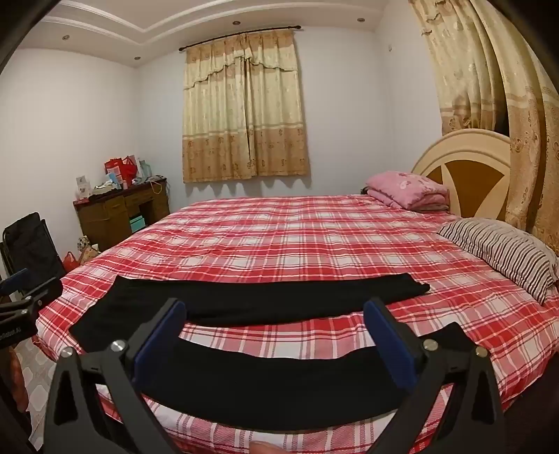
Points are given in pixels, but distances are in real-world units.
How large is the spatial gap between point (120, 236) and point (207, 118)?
5.531 ft

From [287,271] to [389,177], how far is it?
3.838 ft

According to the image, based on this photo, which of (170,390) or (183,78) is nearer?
(170,390)

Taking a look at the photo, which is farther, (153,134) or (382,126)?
(153,134)

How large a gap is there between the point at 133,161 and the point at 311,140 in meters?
2.288

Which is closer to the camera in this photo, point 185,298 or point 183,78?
point 185,298

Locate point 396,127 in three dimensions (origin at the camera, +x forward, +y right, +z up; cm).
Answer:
(179.7, 133.2, 119.7)

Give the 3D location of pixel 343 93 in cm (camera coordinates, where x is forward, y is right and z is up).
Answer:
(195.8, 81.0, 167.7)

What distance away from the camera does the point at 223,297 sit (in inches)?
19.17

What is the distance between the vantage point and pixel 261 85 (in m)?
2.005

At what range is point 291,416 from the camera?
0.212m

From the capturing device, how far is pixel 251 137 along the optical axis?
2.232 meters

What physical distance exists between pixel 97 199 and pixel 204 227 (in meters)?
1.483

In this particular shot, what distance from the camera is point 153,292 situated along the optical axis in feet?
1.616

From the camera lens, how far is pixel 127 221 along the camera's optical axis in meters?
1.884

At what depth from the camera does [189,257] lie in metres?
0.713

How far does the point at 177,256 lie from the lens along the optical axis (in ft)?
2.392

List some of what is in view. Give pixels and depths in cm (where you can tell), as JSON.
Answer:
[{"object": "folded pink blanket", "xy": [408, 190], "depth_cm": 108.1}, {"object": "striped pillow", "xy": [503, 251]}]
